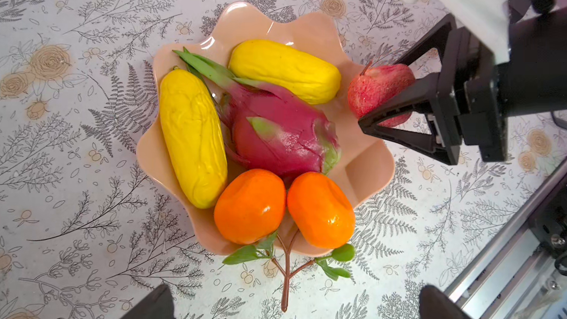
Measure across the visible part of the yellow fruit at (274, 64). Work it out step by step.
Actual span ≈ 11.7 cm
Edges: (233, 49), (338, 89)
Apparent span = √((338 − 233)² + (89 − 49)²) = 112 px
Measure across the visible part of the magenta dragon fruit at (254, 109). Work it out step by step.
Actual span ≈ 7.4 cm
Edges: (235, 159), (265, 82)
Apparent span = √((265 − 235)² + (159 − 82)²) = 83 px
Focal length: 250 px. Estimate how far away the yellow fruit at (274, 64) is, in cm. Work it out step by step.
Depth = focal length × actual span ÷ apparent span = 250 × 11.7 ÷ 112 = 26.1 cm
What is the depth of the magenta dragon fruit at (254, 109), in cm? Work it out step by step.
Depth = focal length × actual span ÷ apparent span = 250 × 7.4 ÷ 83 = 22.3 cm
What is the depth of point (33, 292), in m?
0.23
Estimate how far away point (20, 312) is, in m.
0.23
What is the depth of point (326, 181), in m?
0.21
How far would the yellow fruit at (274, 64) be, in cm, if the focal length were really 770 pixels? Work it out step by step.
Depth = focal length × actual span ÷ apparent span = 770 × 11.7 ÷ 112 = 80.4 cm
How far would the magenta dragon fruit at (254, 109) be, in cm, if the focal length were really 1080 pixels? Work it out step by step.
Depth = focal length × actual span ÷ apparent span = 1080 × 7.4 ÷ 83 = 96.3 cm
